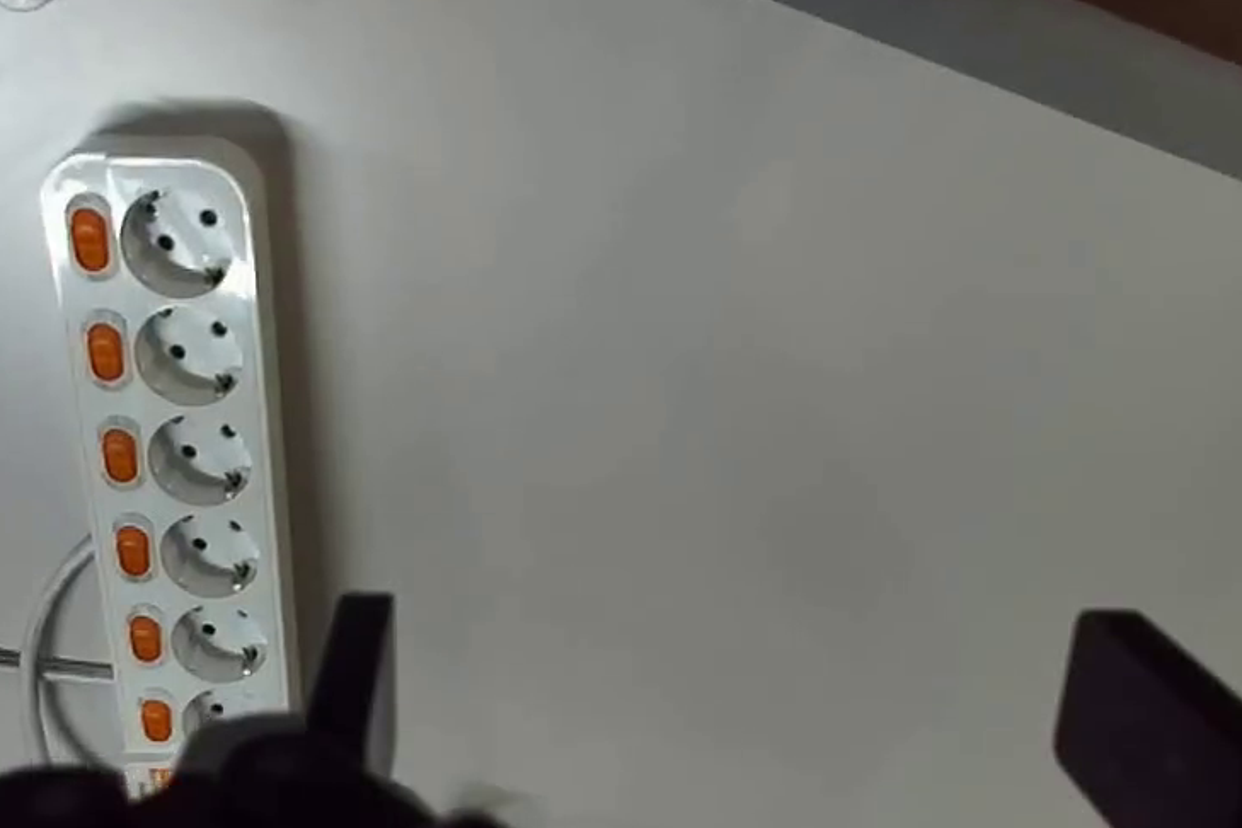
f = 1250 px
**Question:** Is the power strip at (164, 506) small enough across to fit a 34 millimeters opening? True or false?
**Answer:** false

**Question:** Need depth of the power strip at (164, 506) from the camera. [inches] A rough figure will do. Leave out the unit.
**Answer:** 19

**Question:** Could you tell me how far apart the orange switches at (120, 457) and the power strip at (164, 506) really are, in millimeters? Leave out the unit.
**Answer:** 26

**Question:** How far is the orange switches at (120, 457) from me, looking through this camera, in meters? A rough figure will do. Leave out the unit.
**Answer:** 0.48

